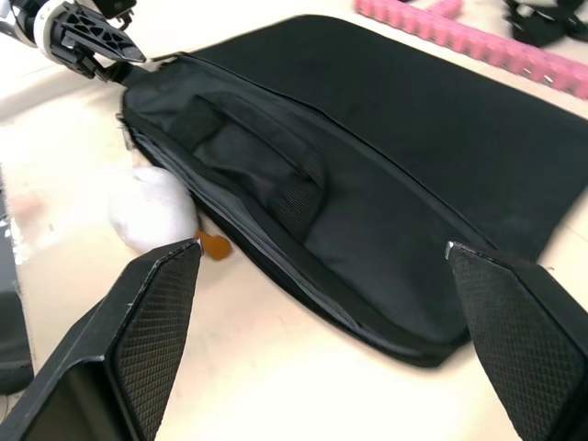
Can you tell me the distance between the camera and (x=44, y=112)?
0.386 m

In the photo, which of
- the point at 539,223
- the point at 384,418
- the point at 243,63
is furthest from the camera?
the point at 243,63

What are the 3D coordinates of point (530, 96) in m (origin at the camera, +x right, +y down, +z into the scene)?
(0.234, -0.121, 0.349)

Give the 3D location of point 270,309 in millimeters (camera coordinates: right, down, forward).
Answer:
(-14, 57, 231)

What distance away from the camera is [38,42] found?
35.5cm

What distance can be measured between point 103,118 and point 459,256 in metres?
0.387

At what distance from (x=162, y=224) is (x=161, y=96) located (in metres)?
0.154

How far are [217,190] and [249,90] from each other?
0.428 ft

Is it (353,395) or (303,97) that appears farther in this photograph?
(303,97)

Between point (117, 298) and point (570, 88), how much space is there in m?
0.484

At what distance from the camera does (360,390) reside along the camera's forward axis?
20.1 cm

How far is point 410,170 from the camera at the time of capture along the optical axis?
0.280m

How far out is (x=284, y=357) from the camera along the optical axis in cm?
21.3

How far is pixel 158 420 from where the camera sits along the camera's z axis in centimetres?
7.1

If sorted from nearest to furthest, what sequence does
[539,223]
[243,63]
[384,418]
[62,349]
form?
[62,349]
[384,418]
[539,223]
[243,63]

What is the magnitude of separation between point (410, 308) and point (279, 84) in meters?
0.238

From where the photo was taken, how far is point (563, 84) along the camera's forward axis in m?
0.386

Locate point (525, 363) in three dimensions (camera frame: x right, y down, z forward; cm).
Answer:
(4.6, 2.8, 7.0)

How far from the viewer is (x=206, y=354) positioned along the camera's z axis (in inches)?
8.49

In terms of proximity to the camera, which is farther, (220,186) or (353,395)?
(220,186)

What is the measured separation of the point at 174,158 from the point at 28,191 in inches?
5.55

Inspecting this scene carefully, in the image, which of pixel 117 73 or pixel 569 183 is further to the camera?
pixel 117 73

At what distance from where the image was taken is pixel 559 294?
68 millimetres
